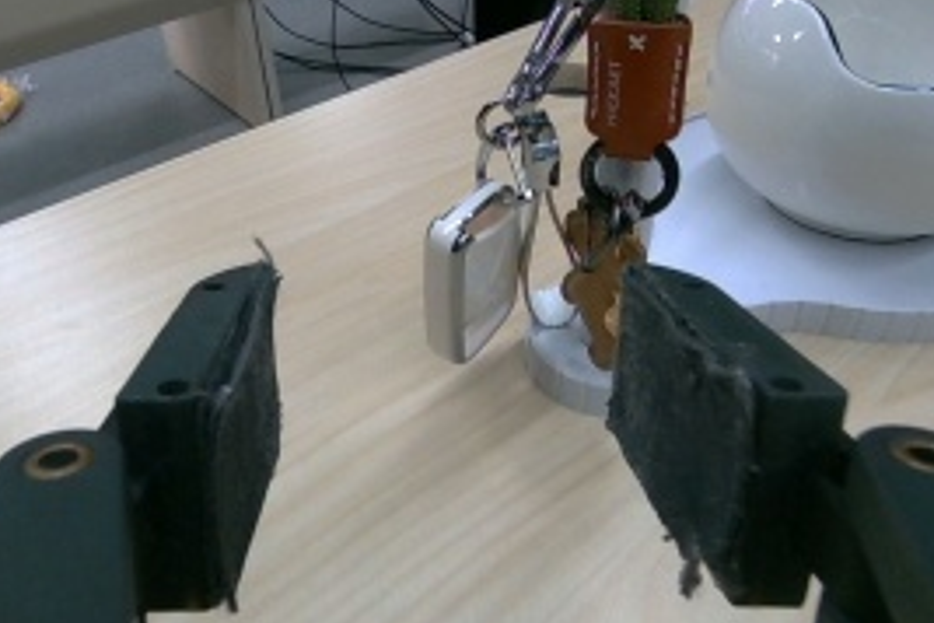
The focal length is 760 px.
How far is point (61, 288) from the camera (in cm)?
35.1
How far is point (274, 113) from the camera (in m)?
1.808
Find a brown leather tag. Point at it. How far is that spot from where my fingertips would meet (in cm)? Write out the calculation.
Where the fingertips would meet: pixel (452, 316), depth ≈ 11.4 cm
Brown leather tag: pixel (638, 47), depth ≈ 18.8 cm
Forward = object depth − fingertip depth = 18.8 − 11.4 = 7.4 cm
Right of the fingertips ≈ 5.3 cm
Down from the fingertips ≈ -6.2 cm
Distance = √(forward² + right² + down²) = √(7.4² + 5.3² + (-6.2)²) = 11.0 cm
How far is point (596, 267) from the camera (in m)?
0.232
